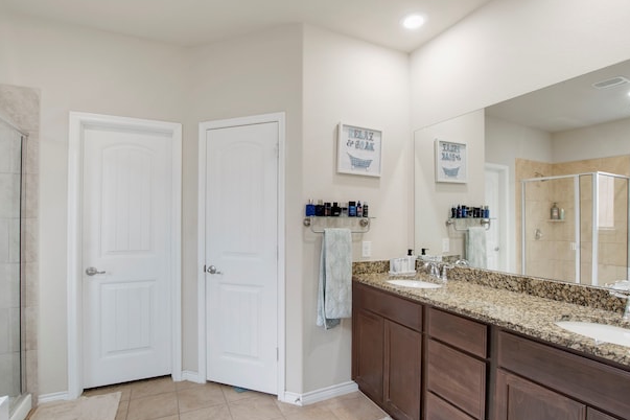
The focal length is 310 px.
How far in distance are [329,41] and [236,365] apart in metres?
2.60

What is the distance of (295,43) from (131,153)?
5.10ft

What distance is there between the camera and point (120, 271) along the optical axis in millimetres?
2497

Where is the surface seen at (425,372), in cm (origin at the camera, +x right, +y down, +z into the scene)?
(62, 90, 173)

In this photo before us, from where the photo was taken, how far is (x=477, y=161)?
2.18m

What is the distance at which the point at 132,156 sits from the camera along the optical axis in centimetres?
254

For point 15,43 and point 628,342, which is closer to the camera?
point 628,342

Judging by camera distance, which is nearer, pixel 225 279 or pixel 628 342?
pixel 628 342

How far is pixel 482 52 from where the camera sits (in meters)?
2.13

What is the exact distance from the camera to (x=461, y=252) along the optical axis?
2272 millimetres

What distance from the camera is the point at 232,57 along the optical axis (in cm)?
249

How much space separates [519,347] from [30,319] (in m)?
2.99

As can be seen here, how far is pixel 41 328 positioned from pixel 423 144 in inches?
125

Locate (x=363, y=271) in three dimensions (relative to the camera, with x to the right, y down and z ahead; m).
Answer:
(0.38, 0.48, 2.46)

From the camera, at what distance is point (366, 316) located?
225 cm

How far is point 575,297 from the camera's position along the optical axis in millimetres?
1595

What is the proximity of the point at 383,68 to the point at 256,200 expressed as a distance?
1.51 meters

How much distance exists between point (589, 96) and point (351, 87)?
146 cm

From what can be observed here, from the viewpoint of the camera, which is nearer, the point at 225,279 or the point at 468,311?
the point at 468,311

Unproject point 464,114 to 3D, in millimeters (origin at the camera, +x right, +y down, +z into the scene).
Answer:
(1075, -687, 2268)

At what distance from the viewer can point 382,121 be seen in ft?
8.52
